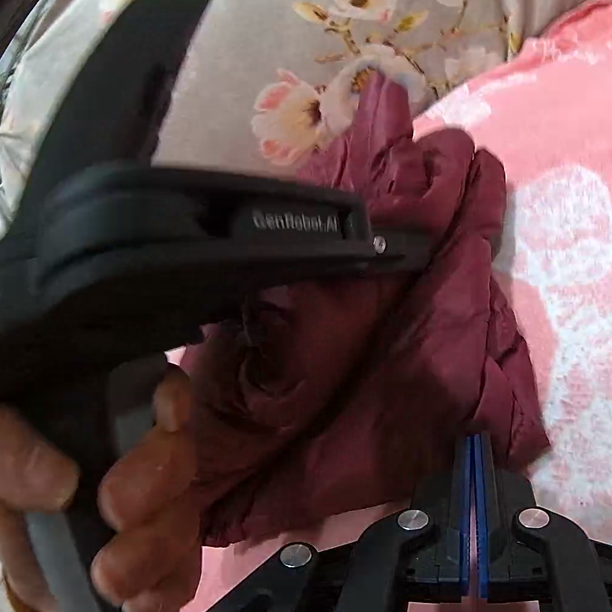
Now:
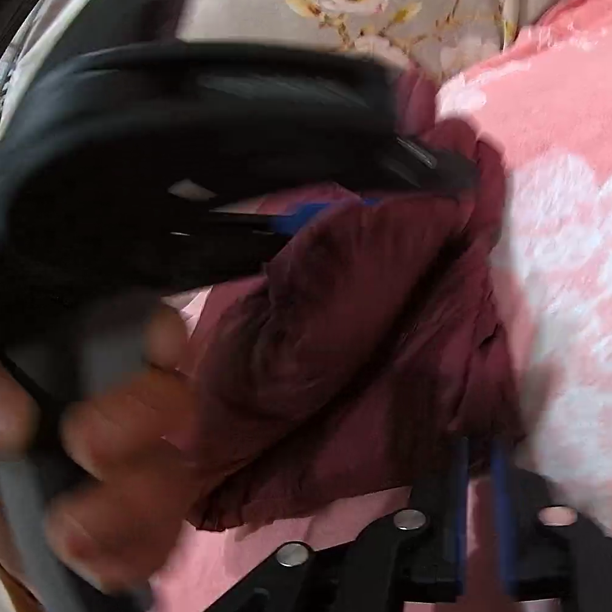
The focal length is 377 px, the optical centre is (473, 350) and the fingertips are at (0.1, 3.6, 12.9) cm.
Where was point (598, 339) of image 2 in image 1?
out of view
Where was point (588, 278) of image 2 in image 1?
[607, 292]
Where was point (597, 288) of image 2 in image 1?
out of view
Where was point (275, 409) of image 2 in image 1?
[262, 423]
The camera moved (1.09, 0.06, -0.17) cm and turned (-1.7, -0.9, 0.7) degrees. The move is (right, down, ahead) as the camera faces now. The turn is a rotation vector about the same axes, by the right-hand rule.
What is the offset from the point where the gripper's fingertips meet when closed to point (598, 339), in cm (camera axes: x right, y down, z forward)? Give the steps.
In image 1: out of view, so can't triangulate
Depth by eye ≈ 13.2 cm
Right of the camera ≈ 4.6 cm
Down from the camera ≈ -0.4 cm
From the fingertips = (right, down, depth) − fingertips = (4.6, -0.4, 13.2) − (0.1, 3.6, 12.9) = (4.5, -4.0, 0.3) cm
Between the fingers? no
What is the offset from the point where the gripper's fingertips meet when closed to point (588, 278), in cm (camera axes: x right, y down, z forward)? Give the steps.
In image 1: (607, 292)
Lens distortion: too large to triangulate
Depth by eye ≈ 15.2 cm
Right of the camera ≈ 4.9 cm
Down from the camera ≈ -3.1 cm
From the fingertips = (right, down, depth) − fingertips = (4.9, -3.1, 15.2) − (0.1, 3.6, 12.9) = (4.8, -6.7, 2.3) cm
Between the fingers? no
